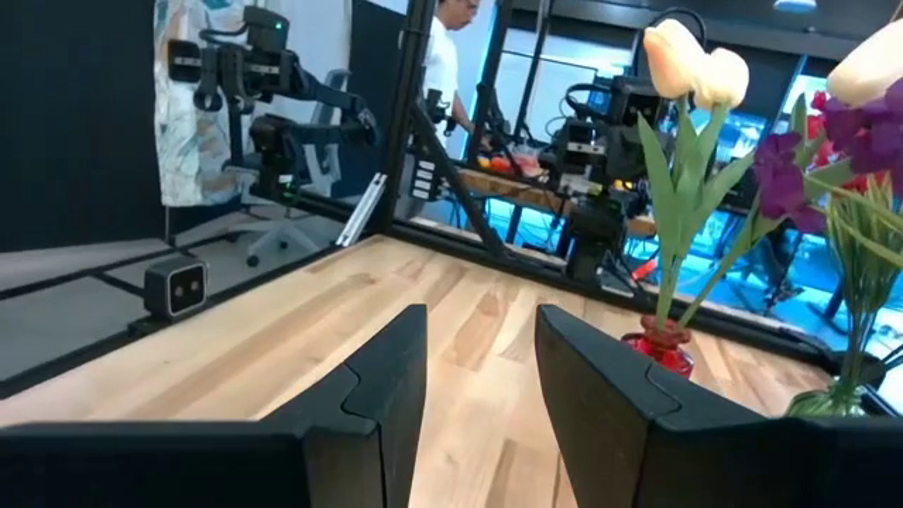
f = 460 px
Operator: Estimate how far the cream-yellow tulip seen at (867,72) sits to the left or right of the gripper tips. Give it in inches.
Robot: 8.1 in to the right
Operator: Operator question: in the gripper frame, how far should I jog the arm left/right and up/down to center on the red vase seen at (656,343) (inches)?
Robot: 5.3 in to the right, then 4.6 in down
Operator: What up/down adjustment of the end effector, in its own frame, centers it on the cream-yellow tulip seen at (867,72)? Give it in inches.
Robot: 2.3 in up
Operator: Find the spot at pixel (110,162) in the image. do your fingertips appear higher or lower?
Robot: lower
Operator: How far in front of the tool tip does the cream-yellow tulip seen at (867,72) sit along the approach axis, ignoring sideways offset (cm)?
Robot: 15.7 cm
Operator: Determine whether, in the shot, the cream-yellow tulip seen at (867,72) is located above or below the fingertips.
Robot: above
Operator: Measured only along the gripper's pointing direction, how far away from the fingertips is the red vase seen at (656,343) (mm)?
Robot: 180 mm
